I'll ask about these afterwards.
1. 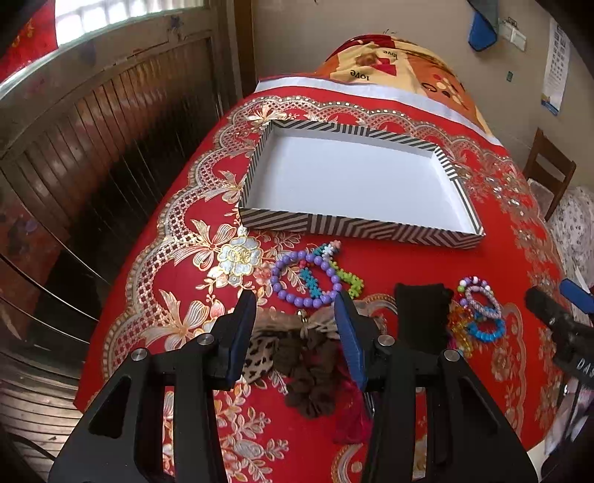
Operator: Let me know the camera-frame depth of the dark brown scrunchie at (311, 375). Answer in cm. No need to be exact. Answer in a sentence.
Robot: It's about 17cm away.
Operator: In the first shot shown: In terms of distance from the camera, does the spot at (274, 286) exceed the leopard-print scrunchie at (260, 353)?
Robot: yes
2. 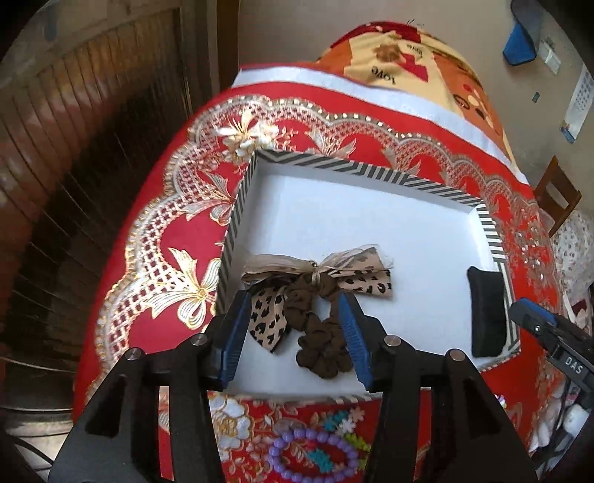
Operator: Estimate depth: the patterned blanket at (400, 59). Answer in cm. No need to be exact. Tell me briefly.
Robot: Estimated at 34cm.
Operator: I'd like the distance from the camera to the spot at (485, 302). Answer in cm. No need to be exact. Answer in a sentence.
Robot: The depth is 18cm.
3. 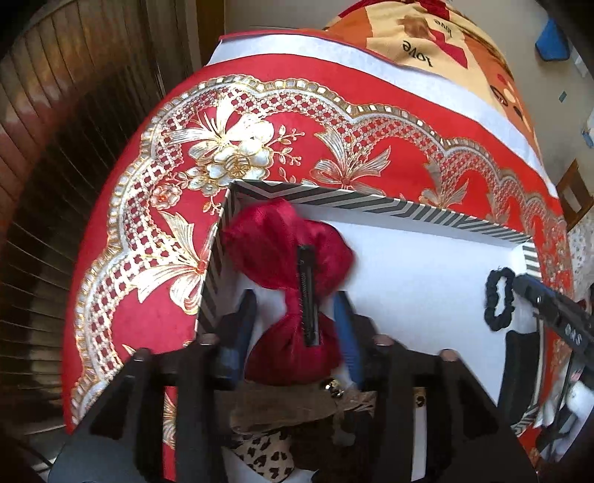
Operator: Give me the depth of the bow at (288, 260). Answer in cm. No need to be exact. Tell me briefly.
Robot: 13cm, roughly.
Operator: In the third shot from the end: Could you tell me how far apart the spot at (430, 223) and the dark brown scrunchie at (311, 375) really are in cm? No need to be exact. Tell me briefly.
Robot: Approximately 26cm.
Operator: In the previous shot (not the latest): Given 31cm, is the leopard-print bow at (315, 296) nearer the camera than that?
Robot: yes
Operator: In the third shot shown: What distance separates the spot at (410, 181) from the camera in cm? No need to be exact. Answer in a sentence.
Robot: It's roughly 19cm from the lens.
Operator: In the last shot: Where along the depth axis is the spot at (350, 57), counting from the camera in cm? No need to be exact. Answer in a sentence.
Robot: I'd estimate 19cm.
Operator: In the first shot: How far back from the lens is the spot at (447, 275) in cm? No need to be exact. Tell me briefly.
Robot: 24cm or so.
